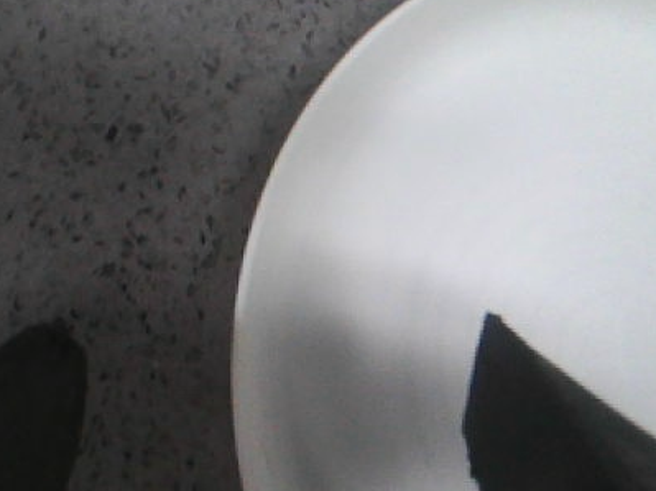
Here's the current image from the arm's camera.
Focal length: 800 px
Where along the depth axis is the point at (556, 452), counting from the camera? 93 millimetres
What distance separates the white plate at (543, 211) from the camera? 195 millimetres
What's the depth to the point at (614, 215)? 200 millimetres
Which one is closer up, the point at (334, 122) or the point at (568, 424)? the point at (568, 424)
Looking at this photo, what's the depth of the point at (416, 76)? 181 millimetres
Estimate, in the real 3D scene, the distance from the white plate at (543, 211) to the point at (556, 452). 110 millimetres
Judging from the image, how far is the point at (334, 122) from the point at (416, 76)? 25 millimetres
